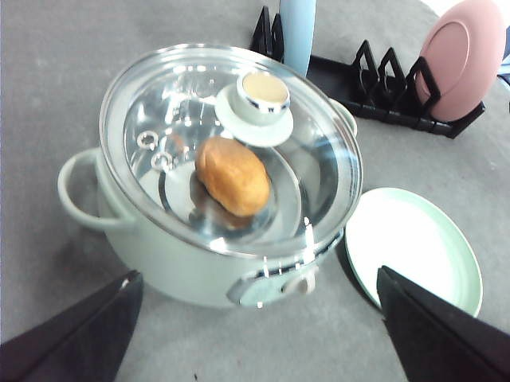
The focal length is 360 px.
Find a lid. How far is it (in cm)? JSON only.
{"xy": [178, 99], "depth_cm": 38.6}
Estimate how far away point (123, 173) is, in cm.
27.9
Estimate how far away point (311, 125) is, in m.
0.410
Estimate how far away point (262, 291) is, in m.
0.322
